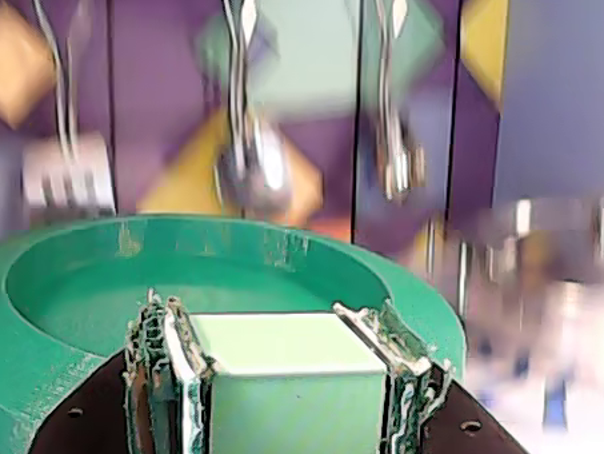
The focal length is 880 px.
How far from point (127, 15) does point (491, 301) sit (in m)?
0.171

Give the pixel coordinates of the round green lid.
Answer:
(38, 335)

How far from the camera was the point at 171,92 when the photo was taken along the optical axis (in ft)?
1.058

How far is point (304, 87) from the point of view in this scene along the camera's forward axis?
34.5 centimetres

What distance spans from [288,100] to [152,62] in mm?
58

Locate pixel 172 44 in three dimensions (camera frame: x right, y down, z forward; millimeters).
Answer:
(-47, -67, 317)

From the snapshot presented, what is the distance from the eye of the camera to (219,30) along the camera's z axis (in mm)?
324

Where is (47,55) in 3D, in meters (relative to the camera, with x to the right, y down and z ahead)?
(-0.088, -0.059, 0.297)

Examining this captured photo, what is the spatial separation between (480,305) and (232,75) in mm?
129

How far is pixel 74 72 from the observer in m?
0.303

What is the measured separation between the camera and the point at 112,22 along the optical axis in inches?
12.02

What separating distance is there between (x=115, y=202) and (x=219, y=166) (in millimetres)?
41

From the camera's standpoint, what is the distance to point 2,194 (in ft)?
0.986

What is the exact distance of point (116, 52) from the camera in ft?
1.014

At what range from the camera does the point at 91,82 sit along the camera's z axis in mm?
308
